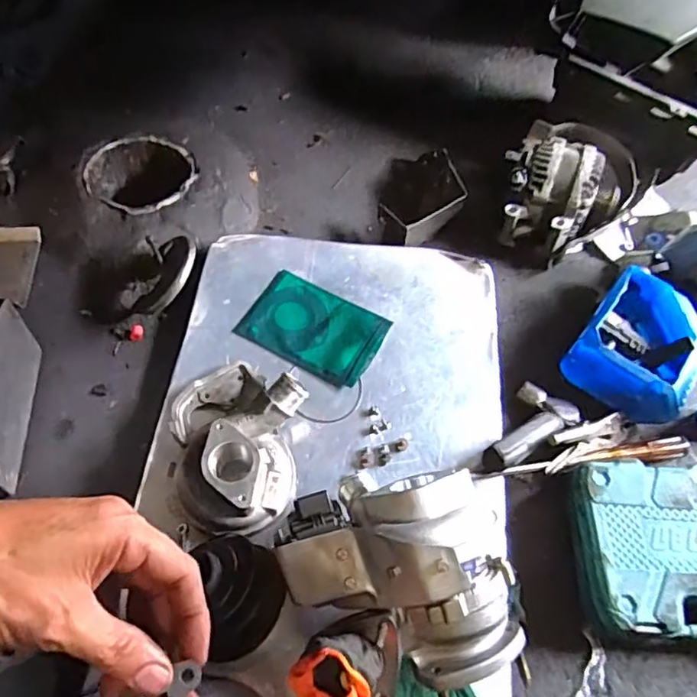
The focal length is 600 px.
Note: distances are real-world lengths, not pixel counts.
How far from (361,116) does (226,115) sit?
0.252m

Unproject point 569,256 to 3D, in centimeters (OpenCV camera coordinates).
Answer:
(36.1, -15.0, 98.1)

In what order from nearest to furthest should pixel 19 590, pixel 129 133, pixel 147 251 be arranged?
pixel 19 590 < pixel 147 251 < pixel 129 133

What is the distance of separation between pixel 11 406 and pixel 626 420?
783 millimetres

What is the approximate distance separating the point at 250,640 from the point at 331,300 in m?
0.450

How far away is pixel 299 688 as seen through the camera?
496mm

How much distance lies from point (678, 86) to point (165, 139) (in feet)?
2.706

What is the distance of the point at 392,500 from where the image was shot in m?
0.559

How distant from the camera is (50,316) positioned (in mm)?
840

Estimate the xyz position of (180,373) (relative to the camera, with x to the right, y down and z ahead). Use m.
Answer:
(-0.220, 0.033, 0.789)

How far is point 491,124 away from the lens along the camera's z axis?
1052 mm

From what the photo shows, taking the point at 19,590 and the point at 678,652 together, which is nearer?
the point at 19,590

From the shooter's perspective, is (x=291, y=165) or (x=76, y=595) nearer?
(x=76, y=595)

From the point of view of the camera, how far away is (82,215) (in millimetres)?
914

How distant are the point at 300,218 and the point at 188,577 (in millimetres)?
779

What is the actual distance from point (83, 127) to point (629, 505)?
3.244 feet

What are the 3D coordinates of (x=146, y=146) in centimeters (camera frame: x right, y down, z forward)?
(-33.9, -33.9, 100.9)

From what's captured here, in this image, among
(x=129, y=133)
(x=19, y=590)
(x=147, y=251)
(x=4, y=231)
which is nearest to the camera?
(x=19, y=590)

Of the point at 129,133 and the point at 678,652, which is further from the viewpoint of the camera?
the point at 129,133

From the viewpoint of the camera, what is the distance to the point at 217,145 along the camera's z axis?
103.4 centimetres

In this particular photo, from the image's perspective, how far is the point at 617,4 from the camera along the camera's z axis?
91.8 centimetres

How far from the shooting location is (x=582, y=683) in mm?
645

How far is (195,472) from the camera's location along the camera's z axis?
0.662 meters
